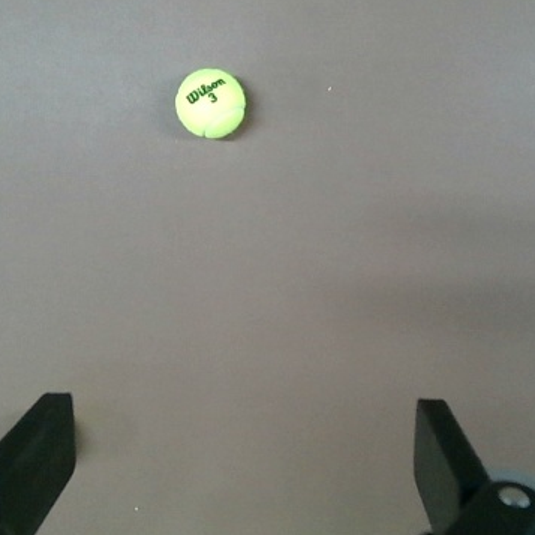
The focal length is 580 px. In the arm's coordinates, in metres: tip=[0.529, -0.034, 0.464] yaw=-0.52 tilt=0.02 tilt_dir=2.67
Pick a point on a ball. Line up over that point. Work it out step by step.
Ball: at (209, 101)
Spot straight below the gripper: (283, 230)
Error right in the image ≈ -0.068 m
Error up in the image ≈ 0.133 m
Image right, in the arm's axes = (cos(yaw), sin(yaw)) = (cos(-0.52), sin(-0.52)) = (0.868, -0.497)
Image up, in the arm's axes = (-sin(yaw), cos(yaw)) = (0.497, 0.868)
Move = error right × image right + error up × image up = -0.068 × (0.868, -0.497) + 0.133 × (0.497, 0.868) = (0.007, 0.149) m
Goal = tip + move = (0.529, -0.034) + (0.007, 0.149) = (0.536, 0.115) m
Distance to move = √(0.007² + 0.149²) = 0.149 m
Lined up before moving (within 0.02 m)? 0.149 ≥ 0.02, so no
